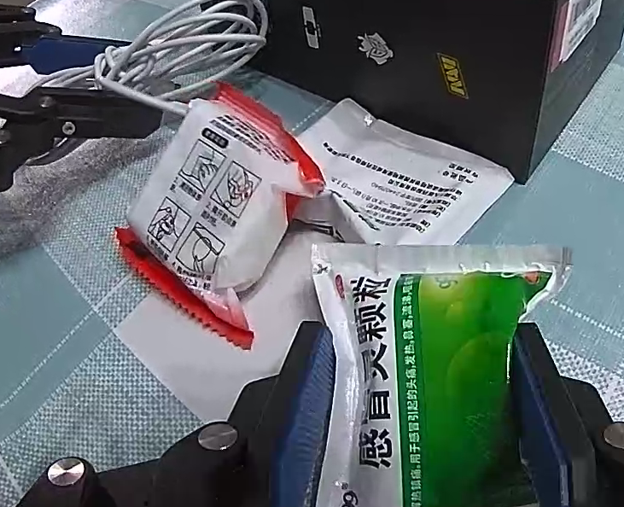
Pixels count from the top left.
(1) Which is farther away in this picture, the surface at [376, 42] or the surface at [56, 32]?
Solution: The surface at [56, 32] sits farther back.
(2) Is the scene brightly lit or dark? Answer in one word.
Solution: Bright
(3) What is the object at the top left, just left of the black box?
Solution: It is a coiled, pale grey cable.
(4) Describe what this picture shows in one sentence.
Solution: A gripper's blue-padded jaws are around a green and white packet on a checked cloth, with other packets, a coiled pale cable and a black box behind it.
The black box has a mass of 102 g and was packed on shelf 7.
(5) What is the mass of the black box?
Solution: 102 g
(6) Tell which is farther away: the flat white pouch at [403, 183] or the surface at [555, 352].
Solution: The flat white pouch at [403, 183] is deeper.
